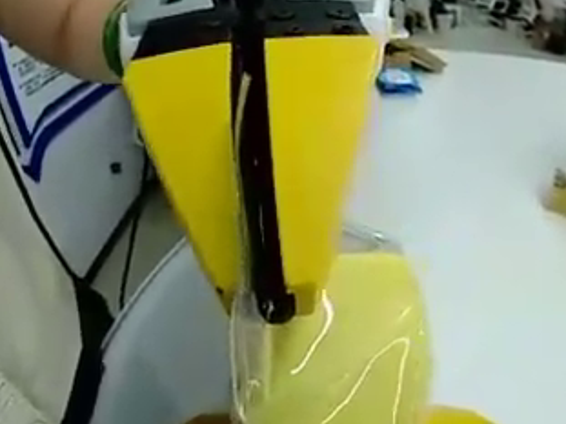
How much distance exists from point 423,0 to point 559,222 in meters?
5.23

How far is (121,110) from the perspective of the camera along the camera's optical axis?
195.2 centimetres

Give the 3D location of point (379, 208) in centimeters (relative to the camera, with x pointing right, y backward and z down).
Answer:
(17.0, -66.5, -0.7)

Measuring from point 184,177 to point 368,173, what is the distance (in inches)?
28.46

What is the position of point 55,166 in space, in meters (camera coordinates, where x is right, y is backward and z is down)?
(-1.054, -1.540, -0.222)

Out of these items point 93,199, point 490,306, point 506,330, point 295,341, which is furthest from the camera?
point 93,199

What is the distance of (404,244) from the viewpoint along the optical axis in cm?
58.4

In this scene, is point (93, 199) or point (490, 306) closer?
point (490, 306)

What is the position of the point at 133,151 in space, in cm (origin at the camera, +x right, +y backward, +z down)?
(-87.7, -211.1, -35.5)

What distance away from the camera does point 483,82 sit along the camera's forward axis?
1.16 metres

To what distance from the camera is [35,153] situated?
141.2 centimetres

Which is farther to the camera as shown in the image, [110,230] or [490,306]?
[110,230]

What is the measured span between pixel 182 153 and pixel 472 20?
6.51 meters

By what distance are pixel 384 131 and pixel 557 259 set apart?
52.1 centimetres

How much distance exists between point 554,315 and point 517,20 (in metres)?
6.06

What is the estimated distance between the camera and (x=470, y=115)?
0.94 metres

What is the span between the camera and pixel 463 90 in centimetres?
110.8

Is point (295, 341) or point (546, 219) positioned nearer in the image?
point (295, 341)

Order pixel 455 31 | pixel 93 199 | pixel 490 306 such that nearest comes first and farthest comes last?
pixel 490 306 → pixel 93 199 → pixel 455 31

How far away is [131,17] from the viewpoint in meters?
0.09

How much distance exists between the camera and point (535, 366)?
37.2 cm

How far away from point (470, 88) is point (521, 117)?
0.799 feet

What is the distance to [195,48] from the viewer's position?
0.270 feet
